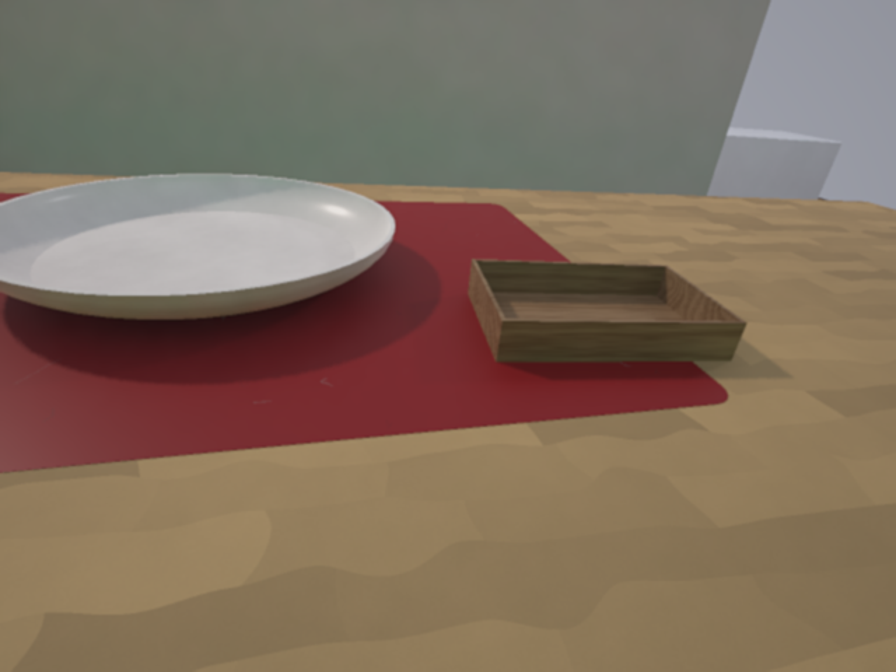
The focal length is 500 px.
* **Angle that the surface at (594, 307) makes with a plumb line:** 90°
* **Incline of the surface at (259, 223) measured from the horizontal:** 0°
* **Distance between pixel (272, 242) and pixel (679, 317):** 25 cm
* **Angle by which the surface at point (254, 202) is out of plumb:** 57°
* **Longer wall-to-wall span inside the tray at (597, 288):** 11 cm
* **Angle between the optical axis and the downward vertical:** 61°
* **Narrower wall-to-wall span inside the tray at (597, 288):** 7 cm
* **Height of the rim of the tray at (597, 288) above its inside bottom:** 2 cm
